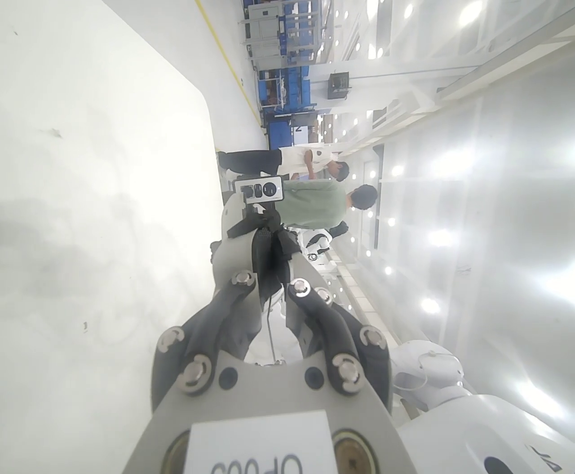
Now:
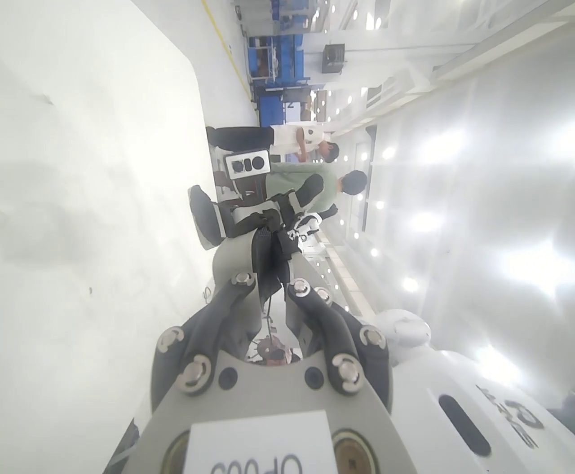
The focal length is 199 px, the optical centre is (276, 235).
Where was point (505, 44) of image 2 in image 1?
[508, 64]
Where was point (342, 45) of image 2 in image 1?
[346, 73]
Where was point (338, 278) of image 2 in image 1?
[350, 297]
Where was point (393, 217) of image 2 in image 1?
[406, 234]
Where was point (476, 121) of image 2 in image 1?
[486, 138]
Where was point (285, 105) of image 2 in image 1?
[293, 129]
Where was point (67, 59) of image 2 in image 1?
[78, 98]
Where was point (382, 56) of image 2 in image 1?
[386, 81]
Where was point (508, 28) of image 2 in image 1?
[509, 50]
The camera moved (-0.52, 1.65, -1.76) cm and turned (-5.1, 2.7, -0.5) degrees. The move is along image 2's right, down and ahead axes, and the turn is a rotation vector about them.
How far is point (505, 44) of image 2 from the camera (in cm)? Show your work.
In image 1: (508, 64)
Lens distortion: small
Without the rotation = (508, 64) rotated by (5.1, -2.7, 0.5) degrees = (506, 44)
Disparity in x = 506 - 505 = 1 px, too small to triangulate
Estimated depth ≈ 286.0 cm
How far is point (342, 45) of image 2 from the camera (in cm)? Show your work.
In image 1: (346, 73)
Lens distortion: small
Without the rotation = (346, 73) rotated by (5.1, -2.7, 0.5) degrees = (342, 45)
Disparity in x = 342 - 342 = 0 px, too small to triangulate
Estimated depth ≈ 399.2 cm
